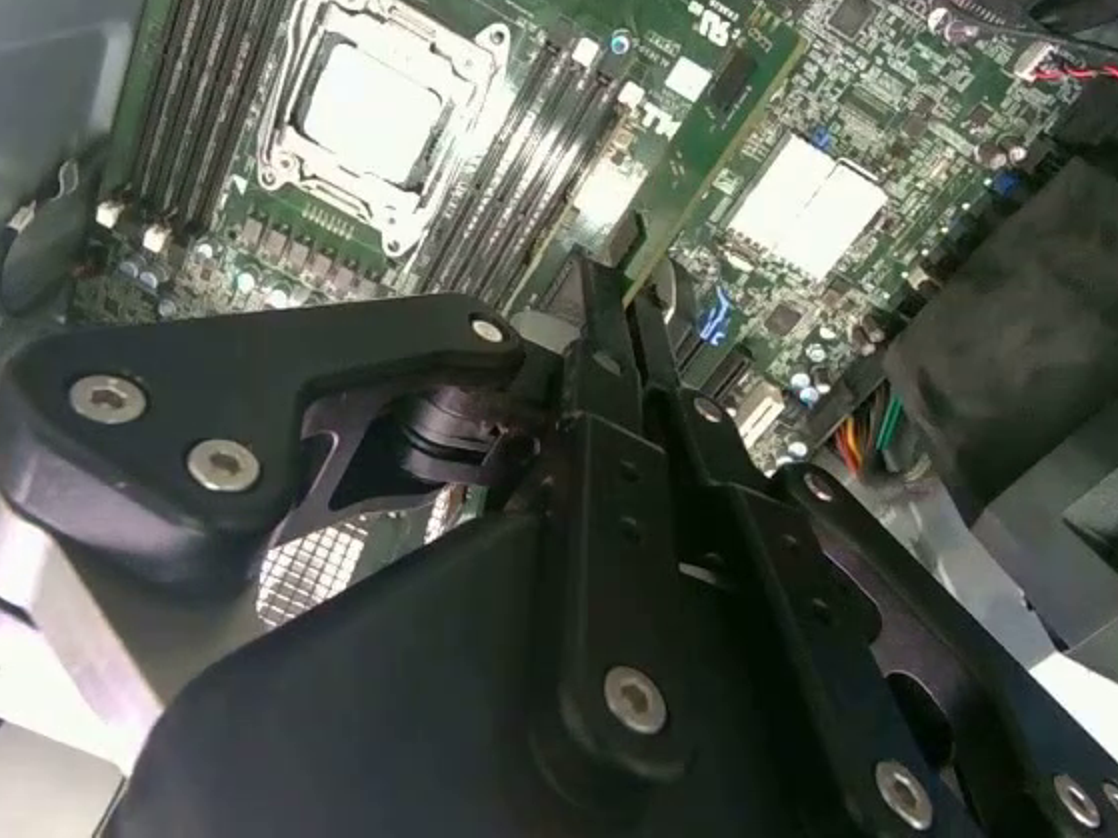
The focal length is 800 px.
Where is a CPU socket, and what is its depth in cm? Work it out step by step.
Pixel: (381, 93)
Edge pixels: (287, 50), (472, 153)
Apparent size = sqrt((472 - 287)**2 + (153 - 50)**2) = 212 px
True size ~ 7.6 cm
Distance from the camera = focal length * true size / apparent size = 800 * 7.6 / 212 = 28.7 cm
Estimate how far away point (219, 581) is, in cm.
7.2
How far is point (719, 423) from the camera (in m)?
0.131
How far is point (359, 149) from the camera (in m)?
0.301
